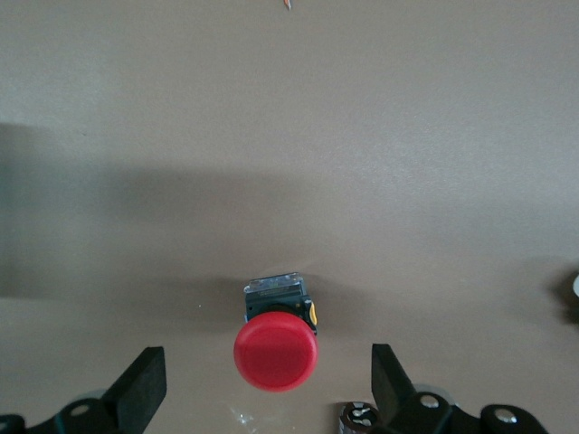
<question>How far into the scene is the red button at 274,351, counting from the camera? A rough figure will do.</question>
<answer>0.16 metres</answer>
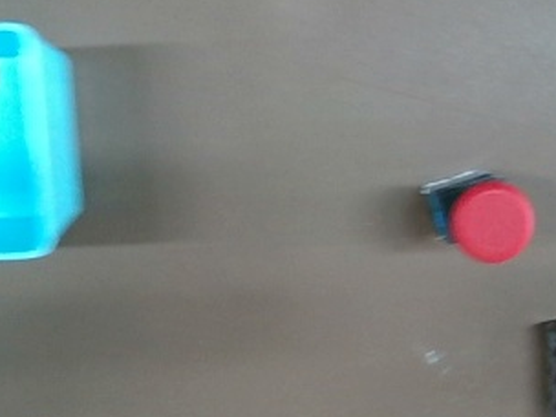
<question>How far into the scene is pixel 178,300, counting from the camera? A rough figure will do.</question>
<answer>0.41 metres</answer>
